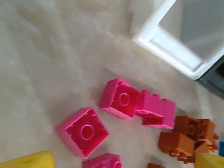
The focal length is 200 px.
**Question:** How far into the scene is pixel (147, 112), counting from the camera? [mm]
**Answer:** About 221mm.

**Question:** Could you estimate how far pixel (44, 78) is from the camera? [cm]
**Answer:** About 17.7cm.

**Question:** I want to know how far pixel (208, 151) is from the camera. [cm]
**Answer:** About 25.9cm.

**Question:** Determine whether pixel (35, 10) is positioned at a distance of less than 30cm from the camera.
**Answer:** Yes.

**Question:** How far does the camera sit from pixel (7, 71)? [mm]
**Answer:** About 161mm.

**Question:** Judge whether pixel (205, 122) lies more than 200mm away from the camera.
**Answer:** Yes.

